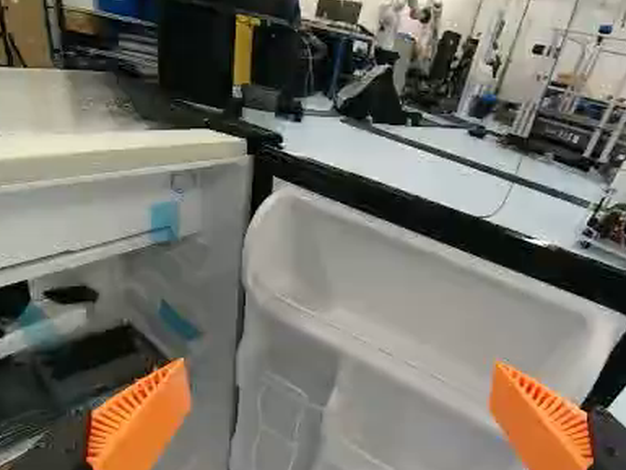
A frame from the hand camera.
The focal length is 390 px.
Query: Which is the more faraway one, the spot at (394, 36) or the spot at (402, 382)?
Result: the spot at (394, 36)
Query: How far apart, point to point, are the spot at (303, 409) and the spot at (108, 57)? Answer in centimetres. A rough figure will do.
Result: 478 cm
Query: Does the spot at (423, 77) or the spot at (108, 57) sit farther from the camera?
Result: the spot at (423, 77)
